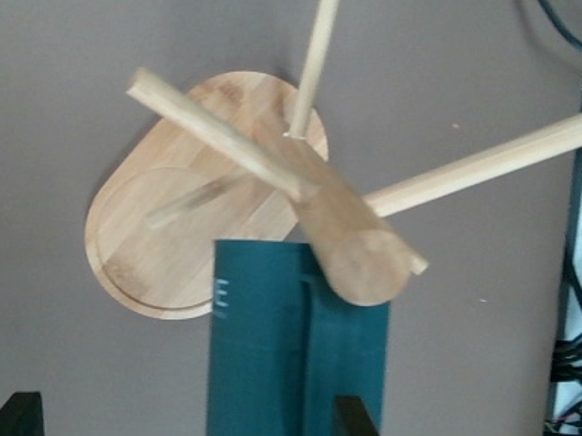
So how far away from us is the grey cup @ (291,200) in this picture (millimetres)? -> Not found.
Now find how far the spot at pixel (445,377) is from the spot at pixel (290,133). Give it in millimetres. -> 321
Let me know the depth of the spot at pixel (558,303). Give it in millimetres. -> 530
At which pixel can you see the rack, and how far away, in millimetres? -> (175,227), 447 mm
